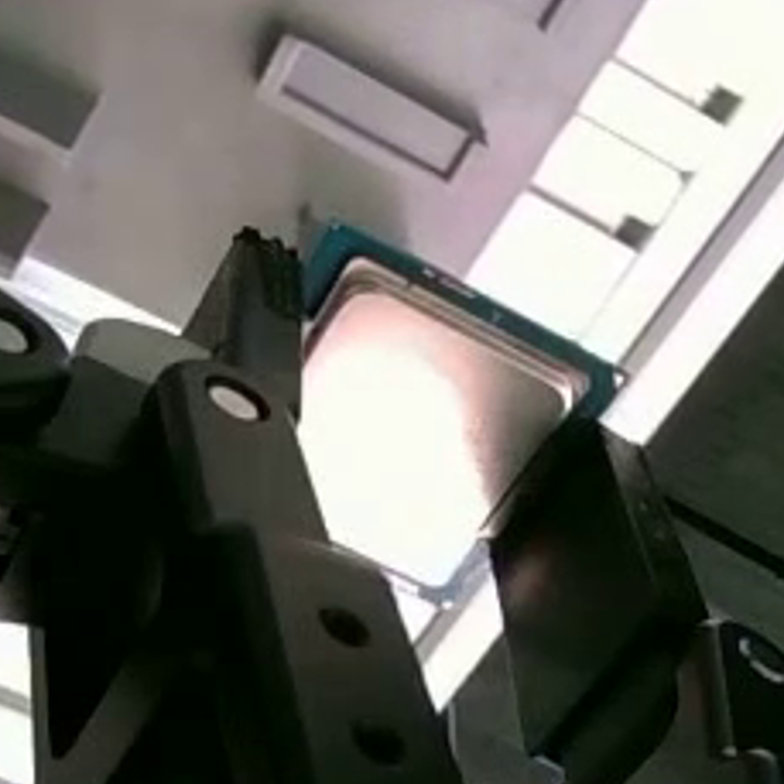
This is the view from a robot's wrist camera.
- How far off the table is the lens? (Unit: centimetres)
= 34.5
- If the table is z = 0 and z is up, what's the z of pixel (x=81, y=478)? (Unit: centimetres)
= 25.1
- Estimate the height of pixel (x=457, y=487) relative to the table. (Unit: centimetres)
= 20.2
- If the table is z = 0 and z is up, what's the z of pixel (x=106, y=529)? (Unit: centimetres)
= 25.2
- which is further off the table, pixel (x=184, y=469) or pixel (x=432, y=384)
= pixel (x=184, y=469)
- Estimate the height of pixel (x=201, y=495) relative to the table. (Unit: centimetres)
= 26.2
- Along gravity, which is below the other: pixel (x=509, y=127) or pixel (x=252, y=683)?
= pixel (x=509, y=127)
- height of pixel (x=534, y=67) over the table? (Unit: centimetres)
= 0.0
